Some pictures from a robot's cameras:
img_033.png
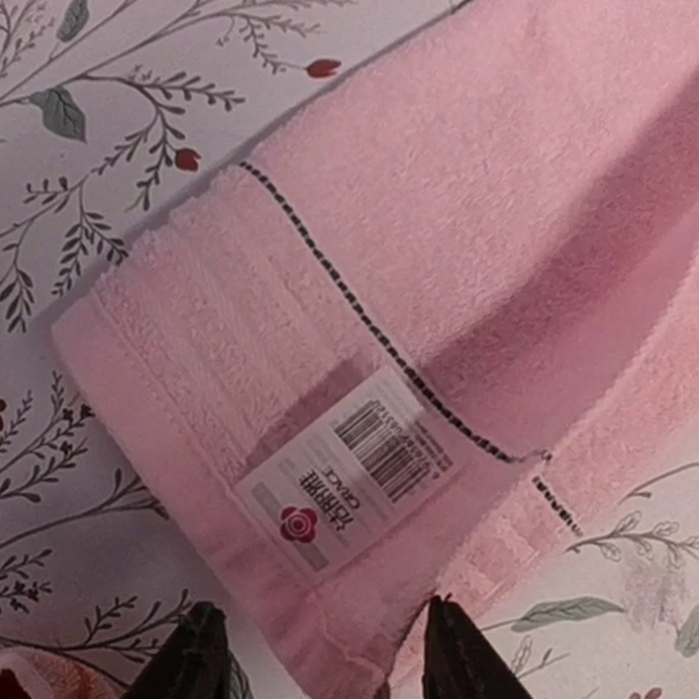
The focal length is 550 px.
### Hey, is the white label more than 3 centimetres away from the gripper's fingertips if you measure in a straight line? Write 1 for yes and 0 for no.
1

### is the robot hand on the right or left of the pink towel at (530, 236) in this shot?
left

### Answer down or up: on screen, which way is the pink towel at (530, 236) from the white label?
up

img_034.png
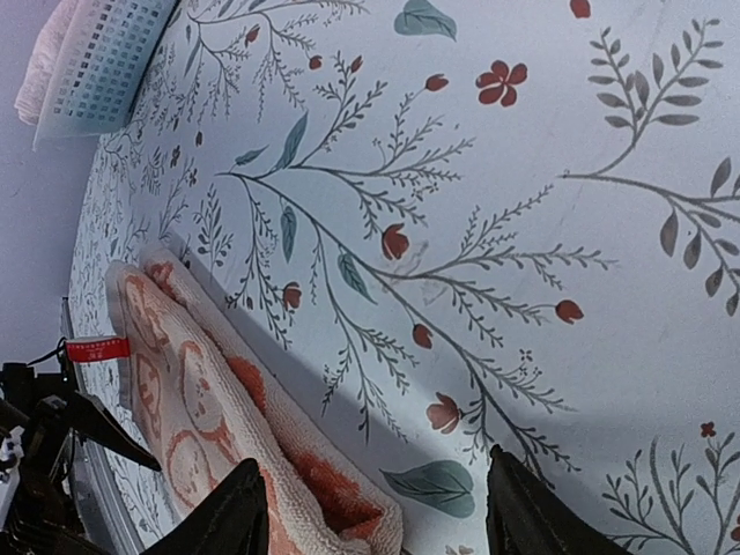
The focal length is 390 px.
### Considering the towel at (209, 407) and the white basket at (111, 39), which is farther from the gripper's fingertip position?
the white basket

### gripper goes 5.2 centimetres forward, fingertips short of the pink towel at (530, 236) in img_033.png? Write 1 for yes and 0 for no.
1

